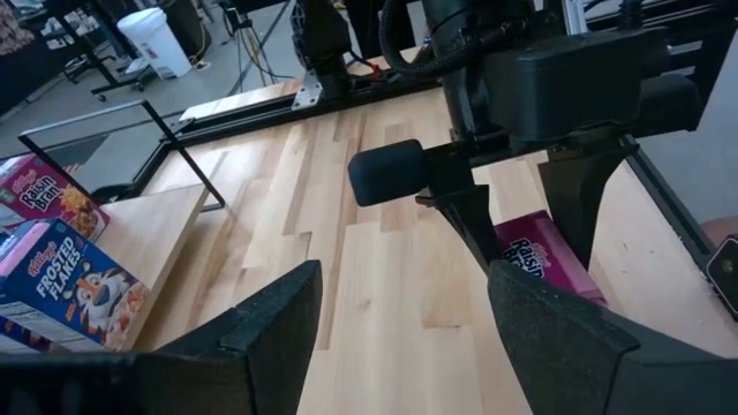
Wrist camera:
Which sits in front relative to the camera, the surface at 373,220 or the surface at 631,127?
The surface at 631,127
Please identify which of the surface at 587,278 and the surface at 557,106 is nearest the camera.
The surface at 557,106
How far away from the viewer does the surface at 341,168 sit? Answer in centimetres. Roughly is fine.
54 centimeters
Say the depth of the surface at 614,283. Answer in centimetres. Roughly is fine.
31 centimeters
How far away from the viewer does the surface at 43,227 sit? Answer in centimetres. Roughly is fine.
31 centimeters
